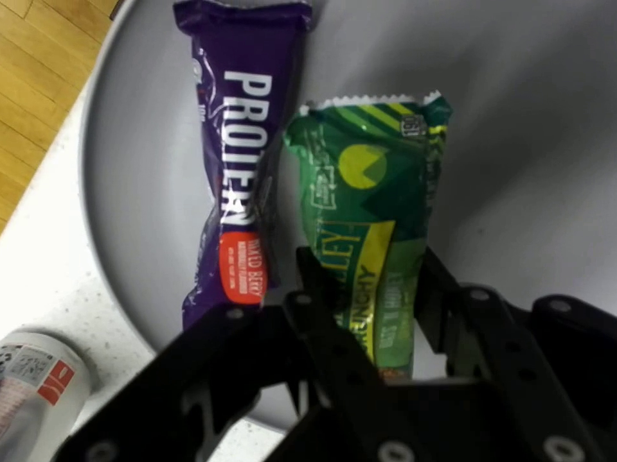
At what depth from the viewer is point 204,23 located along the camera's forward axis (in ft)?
0.543

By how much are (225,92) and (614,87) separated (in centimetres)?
15.2

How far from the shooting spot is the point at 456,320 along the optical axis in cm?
12.5

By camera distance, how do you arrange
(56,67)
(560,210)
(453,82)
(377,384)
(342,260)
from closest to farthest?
(377,384) < (342,260) < (453,82) < (560,210) < (56,67)

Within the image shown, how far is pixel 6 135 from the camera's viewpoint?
42.04 inches

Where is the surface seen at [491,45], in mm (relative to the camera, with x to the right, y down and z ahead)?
(70, -72, 185)

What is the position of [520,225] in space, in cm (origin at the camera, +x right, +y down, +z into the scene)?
(9.5, -0.3, 21.7)

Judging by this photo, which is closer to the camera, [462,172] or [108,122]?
[108,122]

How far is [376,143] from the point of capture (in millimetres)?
134

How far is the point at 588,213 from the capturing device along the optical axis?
0.215 m

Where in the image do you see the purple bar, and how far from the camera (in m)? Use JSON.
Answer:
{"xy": [242, 160], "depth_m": 0.170}

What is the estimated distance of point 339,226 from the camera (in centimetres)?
14.2

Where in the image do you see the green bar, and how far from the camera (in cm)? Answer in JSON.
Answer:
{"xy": [371, 172], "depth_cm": 13.5}

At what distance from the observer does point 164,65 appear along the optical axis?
180mm

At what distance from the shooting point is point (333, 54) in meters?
0.185

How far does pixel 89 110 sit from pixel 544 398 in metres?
0.174

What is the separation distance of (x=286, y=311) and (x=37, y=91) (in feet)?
3.745

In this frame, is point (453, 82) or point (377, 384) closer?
point (377, 384)
